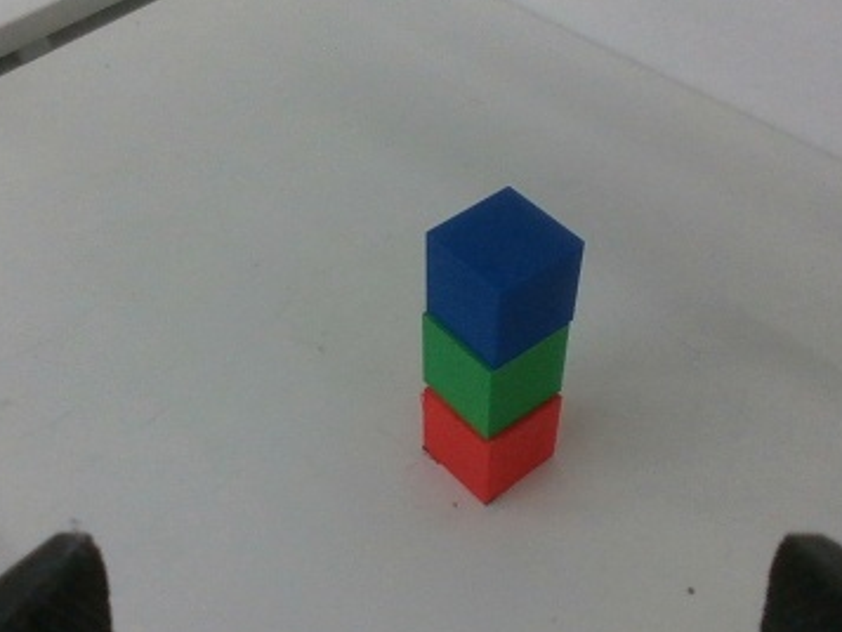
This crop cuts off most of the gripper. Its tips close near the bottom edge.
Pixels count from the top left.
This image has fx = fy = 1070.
Would the blue cube located at (501, 251) remain out ahead of the end effector after it moves 0.2 meters forward?
A. No
B. Yes
B. Yes
Relative to the hand, does the red cube located at (484, 463) fall on the left or right?
A. right
B. left
A. right
Tell me whether the blue cube located at (501, 251) sits left of the fingers.
A. No
B. Yes
A. No
From this vantage point, how far off is the red cube located at (484, 463)?
A. 0.32 meters
B. 1.44 meters
C. 0.87 meters
D. 0.53 meters
D. 0.53 meters
